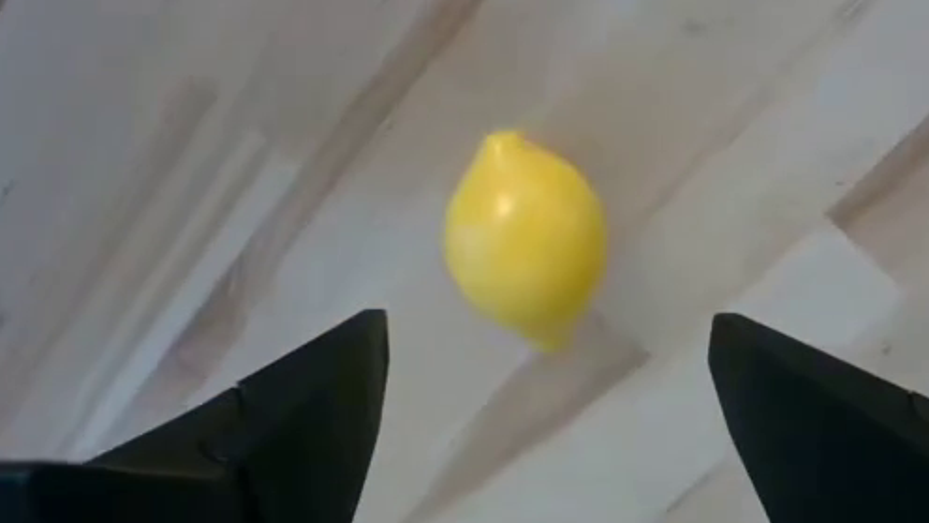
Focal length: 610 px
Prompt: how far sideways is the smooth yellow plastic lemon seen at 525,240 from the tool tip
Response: 0.2cm to the left

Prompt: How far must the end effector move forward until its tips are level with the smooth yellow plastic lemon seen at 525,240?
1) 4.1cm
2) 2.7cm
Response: 1) 4.1cm

